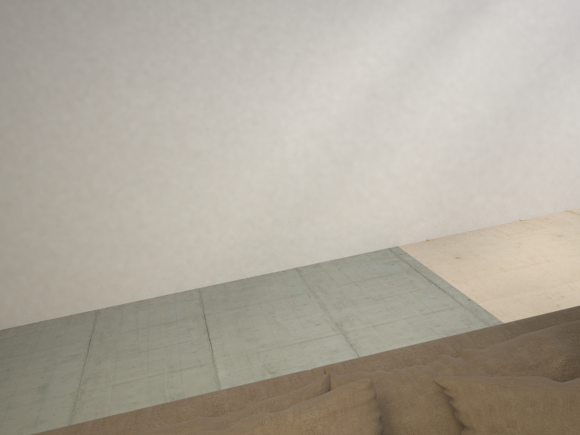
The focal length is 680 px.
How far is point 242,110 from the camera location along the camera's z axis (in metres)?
3.89

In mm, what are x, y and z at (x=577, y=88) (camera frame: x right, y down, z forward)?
(1808, -810, 4265)

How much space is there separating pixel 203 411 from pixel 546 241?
9.94ft

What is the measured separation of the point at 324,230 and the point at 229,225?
58 centimetres

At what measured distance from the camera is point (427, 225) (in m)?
4.26

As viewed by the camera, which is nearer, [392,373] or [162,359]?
[392,373]

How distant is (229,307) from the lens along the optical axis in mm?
3677

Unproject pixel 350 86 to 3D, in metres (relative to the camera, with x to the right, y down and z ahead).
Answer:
(0.36, -0.77, 3.98)

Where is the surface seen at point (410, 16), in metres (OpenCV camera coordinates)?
(0.72, -1.19, 3.96)

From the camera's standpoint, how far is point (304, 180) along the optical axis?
4.05 metres

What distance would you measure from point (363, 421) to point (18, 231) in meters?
3.10

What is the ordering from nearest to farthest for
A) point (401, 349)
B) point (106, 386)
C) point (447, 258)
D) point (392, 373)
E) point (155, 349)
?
point (392, 373) → point (401, 349) → point (106, 386) → point (155, 349) → point (447, 258)

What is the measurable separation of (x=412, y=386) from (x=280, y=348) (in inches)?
72.2

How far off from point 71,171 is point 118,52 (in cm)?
71

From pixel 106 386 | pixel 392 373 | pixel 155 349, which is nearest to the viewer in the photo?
pixel 392 373

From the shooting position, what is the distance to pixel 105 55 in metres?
3.68

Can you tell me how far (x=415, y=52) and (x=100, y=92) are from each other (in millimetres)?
1855

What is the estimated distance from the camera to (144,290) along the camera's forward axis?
400 cm

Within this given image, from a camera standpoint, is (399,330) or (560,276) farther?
(560,276)

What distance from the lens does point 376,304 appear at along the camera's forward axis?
341cm

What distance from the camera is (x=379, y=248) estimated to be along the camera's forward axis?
13.9 ft

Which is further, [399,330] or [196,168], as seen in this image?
[196,168]

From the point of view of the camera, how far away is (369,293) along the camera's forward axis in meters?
3.56
